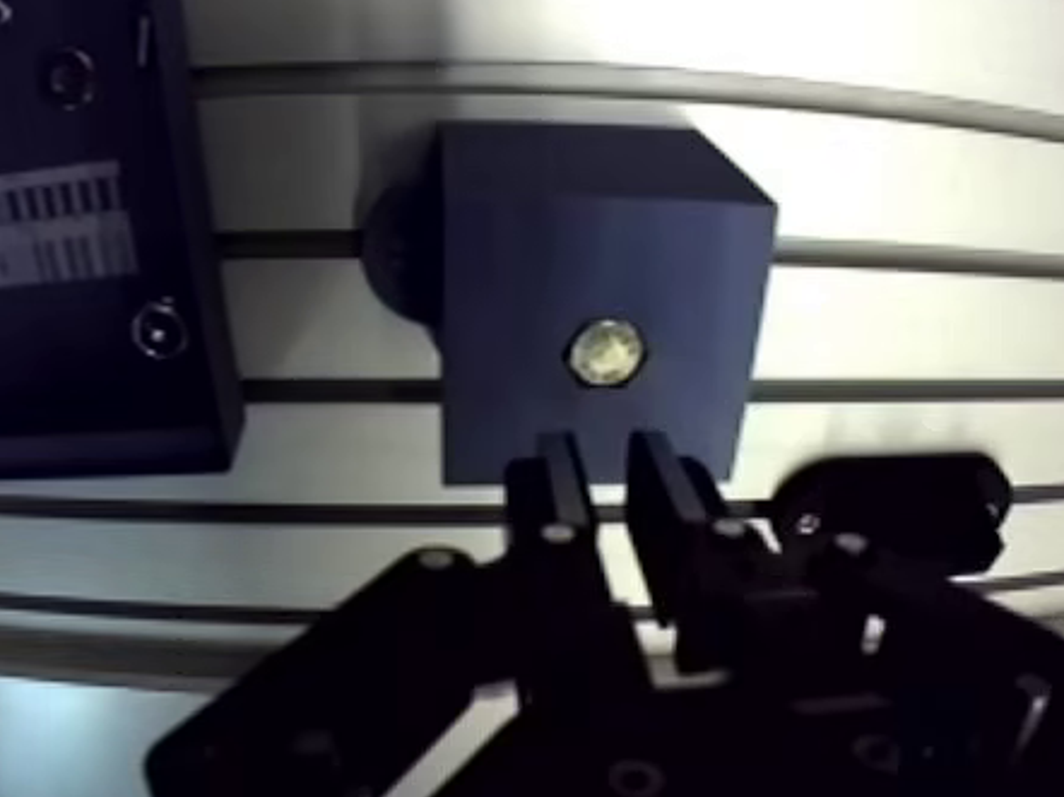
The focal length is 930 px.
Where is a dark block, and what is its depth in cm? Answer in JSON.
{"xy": [612, 225], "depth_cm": 19.4}
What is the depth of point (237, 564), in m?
0.329
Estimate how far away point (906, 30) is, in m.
0.235
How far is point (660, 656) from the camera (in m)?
0.354
